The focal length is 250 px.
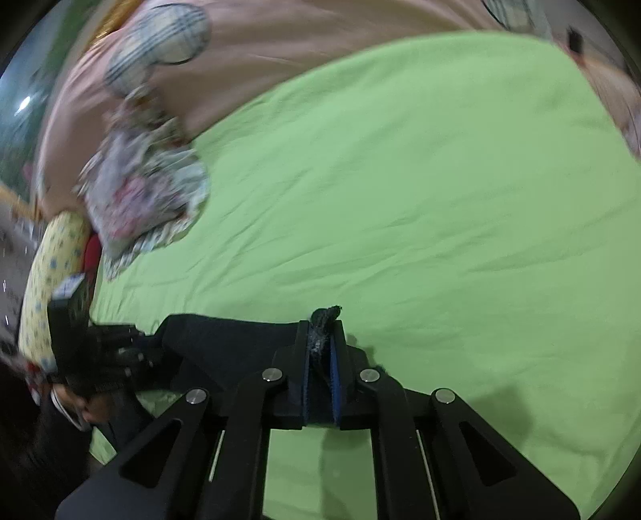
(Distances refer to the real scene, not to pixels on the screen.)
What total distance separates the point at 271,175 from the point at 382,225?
0.156 m

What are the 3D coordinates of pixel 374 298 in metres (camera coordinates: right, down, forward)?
(0.040, 0.025, 0.170)

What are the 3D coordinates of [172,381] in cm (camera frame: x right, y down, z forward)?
(-16.8, 13.7, 22.3)

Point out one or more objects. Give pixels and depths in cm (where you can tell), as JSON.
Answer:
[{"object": "yellow patterned pillow", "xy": [51, 271]}, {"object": "pink-beige blanket", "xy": [280, 45]}, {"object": "pants", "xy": [236, 341], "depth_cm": 18.1}]

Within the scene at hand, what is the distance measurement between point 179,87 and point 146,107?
7.0 centimetres

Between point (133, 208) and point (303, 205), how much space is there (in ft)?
1.142

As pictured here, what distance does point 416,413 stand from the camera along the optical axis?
64 millimetres

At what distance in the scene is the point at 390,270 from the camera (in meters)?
0.172

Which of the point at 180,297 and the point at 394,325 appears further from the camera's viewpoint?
the point at 180,297

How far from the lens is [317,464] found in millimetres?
136

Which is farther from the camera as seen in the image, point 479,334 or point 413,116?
point 413,116

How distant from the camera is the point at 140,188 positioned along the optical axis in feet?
1.084

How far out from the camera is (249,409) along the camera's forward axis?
63mm

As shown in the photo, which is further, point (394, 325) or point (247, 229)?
point (247, 229)

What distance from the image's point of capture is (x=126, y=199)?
13.44 inches

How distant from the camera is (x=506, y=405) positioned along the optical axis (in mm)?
98

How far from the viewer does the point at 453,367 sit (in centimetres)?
12.6
